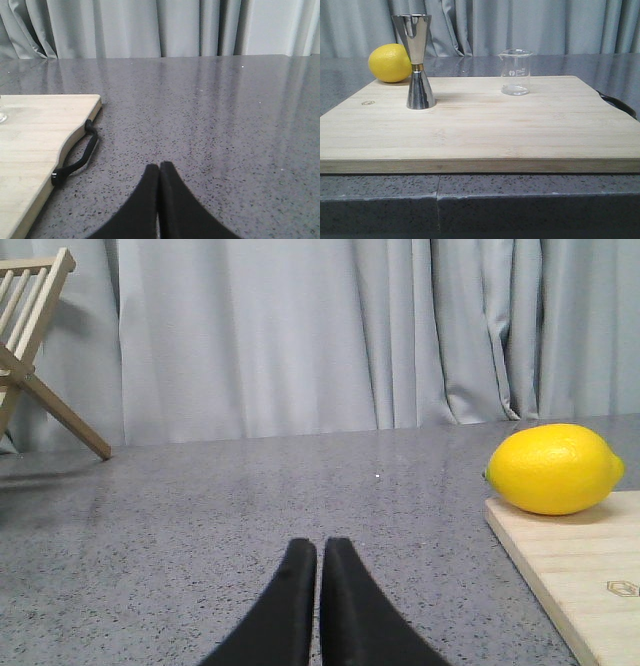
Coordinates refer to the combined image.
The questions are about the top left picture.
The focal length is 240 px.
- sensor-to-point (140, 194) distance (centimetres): 8.5
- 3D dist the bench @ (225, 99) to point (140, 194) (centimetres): 35.4
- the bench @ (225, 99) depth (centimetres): 41.6
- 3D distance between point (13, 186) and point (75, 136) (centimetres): 9.3
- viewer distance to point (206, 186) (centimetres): 22.8
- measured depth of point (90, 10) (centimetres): 67.2
